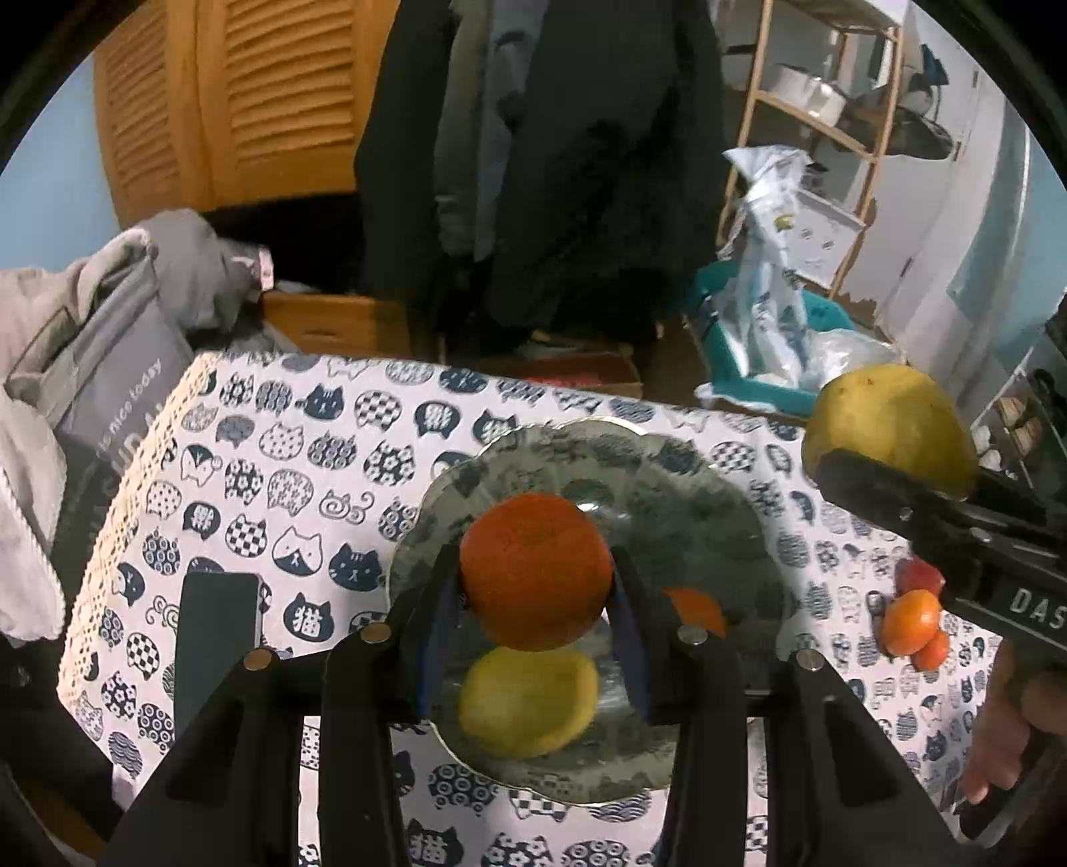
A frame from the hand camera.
Against the large orange at (535, 561), in depth from the camera, the yellow fruit at (524, 702) is farther.
Compared with the smaller orange at (698, 609), the large orange at (535, 561) is, in distance from the camera, closer.
For the smaller orange at (698, 609) to be centred across the width of the image, it must move to the left.
Left/right direction to push the smaller orange at (698, 609) to the yellow fruit at (524, 702): left.
The horizontal direction the smaller orange at (698, 609) must move in the image to reach the large orange at (535, 561) is left.
